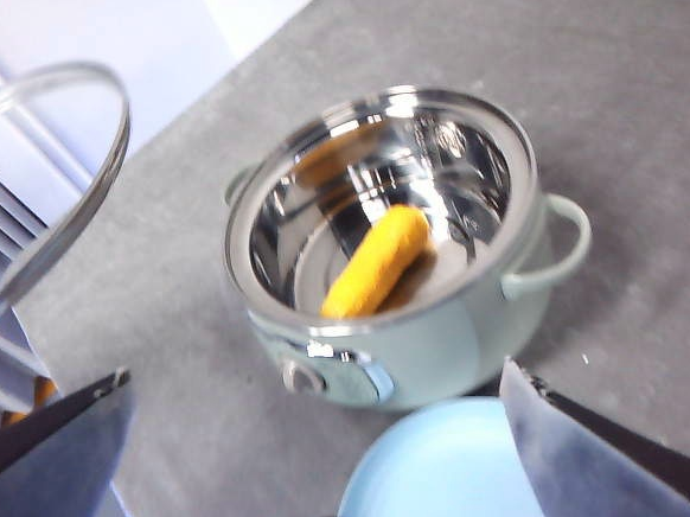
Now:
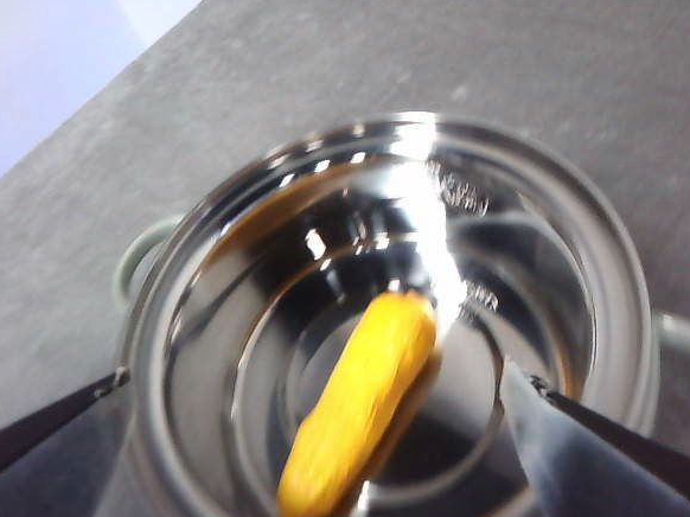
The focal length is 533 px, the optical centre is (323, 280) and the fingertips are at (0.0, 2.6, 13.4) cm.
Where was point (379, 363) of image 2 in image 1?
[386, 243]
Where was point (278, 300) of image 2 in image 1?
[328, 219]
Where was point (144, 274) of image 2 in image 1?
[239, 190]
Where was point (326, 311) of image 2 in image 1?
[359, 228]
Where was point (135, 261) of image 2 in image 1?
[233, 186]
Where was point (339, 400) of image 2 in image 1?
[360, 263]
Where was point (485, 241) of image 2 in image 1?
[462, 172]
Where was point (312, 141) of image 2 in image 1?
[348, 107]
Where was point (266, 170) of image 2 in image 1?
[320, 124]
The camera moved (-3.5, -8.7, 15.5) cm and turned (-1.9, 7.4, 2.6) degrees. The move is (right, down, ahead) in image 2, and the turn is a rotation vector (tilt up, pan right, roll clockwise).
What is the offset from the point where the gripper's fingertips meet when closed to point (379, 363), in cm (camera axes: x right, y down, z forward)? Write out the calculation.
In image 1: (386, 243)
Lens distortion: small
With the camera's turn undone = (386, 243) rotated by (1.9, -7.4, -2.6) degrees = (315, 224)
Disparity in y = 224 - 363 = -139 px
Pixels from centre = 224 - 280 = -56 px
Depth = (focal length * move down - pixels from centre * move ahead) / disparity = (533 * (-8.7) - (-56) * 15.5) / (-139) = (-4637.1 - (-868)) / (-139) = -3769.1 / (-139) = 27.1 cm
Right of the camera = (x - centre x) * depth / focal length = (379 - 323) * 27.1 / 533 = 2.8 cm
Down from the camera = (y - centre y) * depth / focal length = (363 - 280) * 27.1 / 533 = 4.2 cm
From the fingertips = (right, down, depth) - fingertips = (2.8, 4.2, 27.1) - (0.0, 2.6, 13.4) = (2.8, 1.6, 13.7) cm
Would closing now pinch that exact spot? no
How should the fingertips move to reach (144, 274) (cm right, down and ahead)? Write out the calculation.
In image 1: (239, 190)
Lens distortion: small
With the camera's turn undone = (239, 190) rotated by (1.9, -7.4, -2.6) degrees = (161, 174)
Disparity in y = 174 - 274 = -100 px
Pixels from centre = 174 - 280 = -106 px
Depth = (focal length * move down - pixels from centre * move ahead) / disparity = (533 * (-8.7) - (-106) * 15.5) / (-100) = (-4637.1 - (-1643)) / (-100) = -2994.1 / (-100) = 29.9 cm
Right of the camera = (x - centre x) * depth / focal length = (144 - 323) * 29.9 / 533 = -10.0 cm
Down from the camera = (y - centre y) * depth / focal length = (274 - 280) * 29.9 / 533 = -0.3 cm
From the fingertips = (right, down, depth) - fingertips = (-10.0, -0.3, 29.9) - (0.0, 2.6, 13.4) = (-10.0, -2.9, 16.5) cm
Would closing now pinch that exact spot? no
